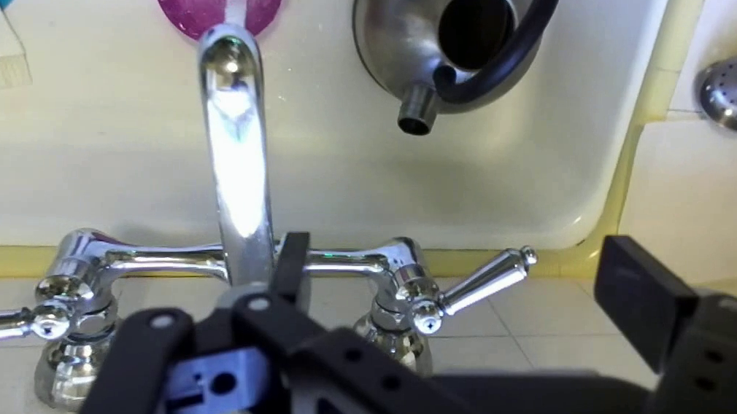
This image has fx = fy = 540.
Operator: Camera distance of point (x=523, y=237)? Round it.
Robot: about 58 cm
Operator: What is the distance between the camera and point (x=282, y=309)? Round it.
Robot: about 11 cm
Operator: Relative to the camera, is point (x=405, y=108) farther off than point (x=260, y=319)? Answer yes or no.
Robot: yes
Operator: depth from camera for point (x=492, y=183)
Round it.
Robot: about 65 cm
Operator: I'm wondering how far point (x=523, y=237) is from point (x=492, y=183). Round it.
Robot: about 10 cm
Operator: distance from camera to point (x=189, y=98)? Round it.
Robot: about 58 cm
